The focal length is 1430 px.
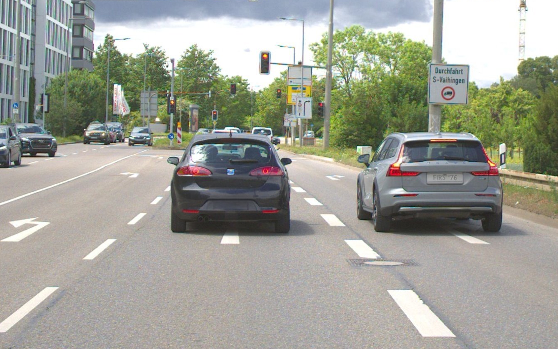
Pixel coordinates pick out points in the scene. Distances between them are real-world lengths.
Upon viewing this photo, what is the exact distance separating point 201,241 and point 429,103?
3121 centimetres

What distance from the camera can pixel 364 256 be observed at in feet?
55.6

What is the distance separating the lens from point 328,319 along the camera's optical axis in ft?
37.9

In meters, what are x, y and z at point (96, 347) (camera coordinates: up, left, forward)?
(-1.20, 1.28, 9.97)

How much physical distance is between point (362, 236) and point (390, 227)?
1.58 feet

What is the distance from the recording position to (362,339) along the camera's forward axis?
10.4 meters

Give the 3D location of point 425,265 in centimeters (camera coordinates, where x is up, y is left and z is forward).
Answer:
(-100, -163, 1592)

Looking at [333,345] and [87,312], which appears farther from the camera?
[87,312]

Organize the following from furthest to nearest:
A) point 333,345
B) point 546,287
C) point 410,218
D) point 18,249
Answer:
point 410,218, point 18,249, point 546,287, point 333,345

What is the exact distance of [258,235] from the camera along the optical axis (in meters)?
20.4

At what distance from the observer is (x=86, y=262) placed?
1603cm

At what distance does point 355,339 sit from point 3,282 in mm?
4712

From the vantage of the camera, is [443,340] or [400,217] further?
[400,217]

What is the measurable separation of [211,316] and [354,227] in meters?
10.8

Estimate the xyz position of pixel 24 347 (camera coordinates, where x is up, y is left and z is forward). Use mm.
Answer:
(-1203, 1780, 9987)

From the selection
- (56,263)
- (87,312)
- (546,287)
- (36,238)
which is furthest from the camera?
(36,238)

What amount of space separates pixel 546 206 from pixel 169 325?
46.8ft

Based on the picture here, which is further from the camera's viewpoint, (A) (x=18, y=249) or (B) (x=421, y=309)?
(A) (x=18, y=249)

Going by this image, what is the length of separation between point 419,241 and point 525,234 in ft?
7.22

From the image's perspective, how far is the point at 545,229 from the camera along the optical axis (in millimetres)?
21917

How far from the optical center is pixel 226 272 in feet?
49.8

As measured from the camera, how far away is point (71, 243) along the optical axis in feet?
61.1

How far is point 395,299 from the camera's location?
1295 centimetres
